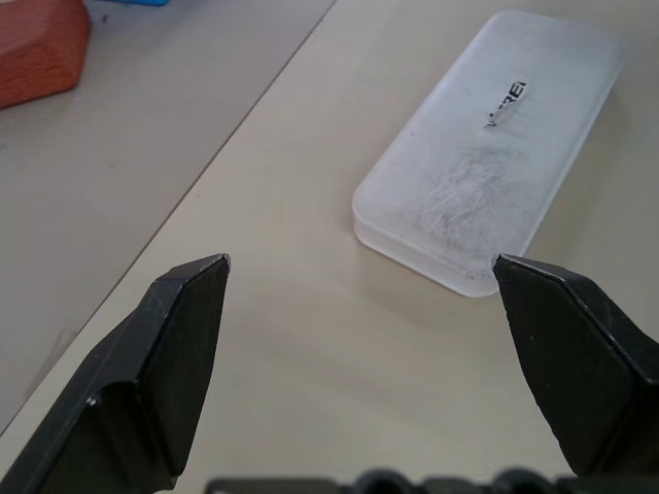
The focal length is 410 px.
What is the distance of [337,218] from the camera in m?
0.234

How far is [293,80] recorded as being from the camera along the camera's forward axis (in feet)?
0.984

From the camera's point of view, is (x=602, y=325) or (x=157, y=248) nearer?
(x=602, y=325)

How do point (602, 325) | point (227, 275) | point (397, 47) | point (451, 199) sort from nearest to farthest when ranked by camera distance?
1. point (602, 325)
2. point (227, 275)
3. point (451, 199)
4. point (397, 47)

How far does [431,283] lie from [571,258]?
71 millimetres

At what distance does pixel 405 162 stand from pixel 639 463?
18.0 cm

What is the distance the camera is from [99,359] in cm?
6.2

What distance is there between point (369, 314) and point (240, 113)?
17.8 centimetres

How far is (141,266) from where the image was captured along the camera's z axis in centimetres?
24.0

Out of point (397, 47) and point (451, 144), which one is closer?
point (451, 144)

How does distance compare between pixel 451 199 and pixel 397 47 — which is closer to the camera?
pixel 451 199

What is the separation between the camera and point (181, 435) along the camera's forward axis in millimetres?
71

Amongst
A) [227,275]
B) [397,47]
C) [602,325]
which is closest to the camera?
[602,325]

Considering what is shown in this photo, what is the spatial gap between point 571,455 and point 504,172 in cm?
16.1

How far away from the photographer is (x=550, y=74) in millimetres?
238

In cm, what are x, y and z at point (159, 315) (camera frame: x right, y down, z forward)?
(-2.8, 1.1, 6.8)

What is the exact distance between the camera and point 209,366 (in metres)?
0.086

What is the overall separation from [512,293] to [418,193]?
0.121 metres

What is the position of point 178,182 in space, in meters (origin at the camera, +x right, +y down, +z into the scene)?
(-0.099, -0.043, 0.269)

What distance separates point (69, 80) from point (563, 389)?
400mm

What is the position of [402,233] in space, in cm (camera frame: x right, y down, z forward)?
(3.6, -0.7, 20.1)

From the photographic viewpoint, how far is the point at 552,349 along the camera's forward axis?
7.8cm

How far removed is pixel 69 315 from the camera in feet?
0.760
